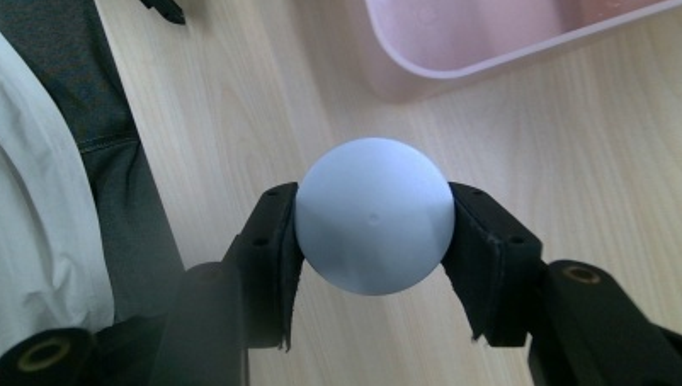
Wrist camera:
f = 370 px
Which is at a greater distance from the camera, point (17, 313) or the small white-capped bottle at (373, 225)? Point (17, 313).
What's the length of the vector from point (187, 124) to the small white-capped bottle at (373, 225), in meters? 0.219 m.
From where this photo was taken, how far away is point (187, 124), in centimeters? 26.4 cm.
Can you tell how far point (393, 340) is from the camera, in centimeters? 28.1 cm.
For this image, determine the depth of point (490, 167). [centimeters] 25.9 cm.
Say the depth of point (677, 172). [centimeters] 25.5 cm.
